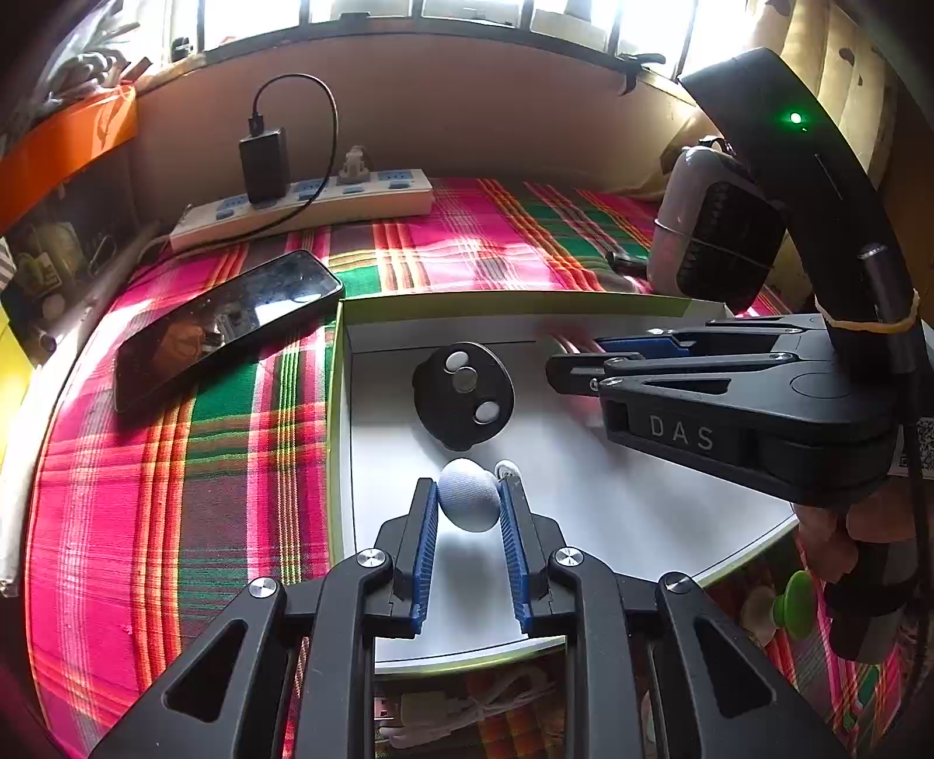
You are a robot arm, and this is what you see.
Query: which direction in depth does the power strip travel to get to the black disc: farther from the camera or closer to it? Answer in JSON.
Result: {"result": "closer"}
Query: Toward the power strip, does the small white round-headed knob need to move up or down in the image? Answer in JSON.
Result: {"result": "up"}
Query: For a robot that picked up the white box at [613, 526], which way would it carry it to reach the power strip, left or right in the frame? Answer in JSON.
Result: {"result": "left"}
Query: If the black phone stays put, does the small white round-headed knob need a nudge closer to the camera or farther from the camera to meet it? Answer in JSON.
Result: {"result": "farther"}
Query: With respect to the white box at [613, 526], where is the power strip in depth from the camera: farther or closer? Answer in JSON.
Result: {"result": "farther"}
Query: Would a person carrying the black disc over to the black phone have to move it toward the right or the left side of the photo? Answer in JSON.
Result: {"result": "left"}
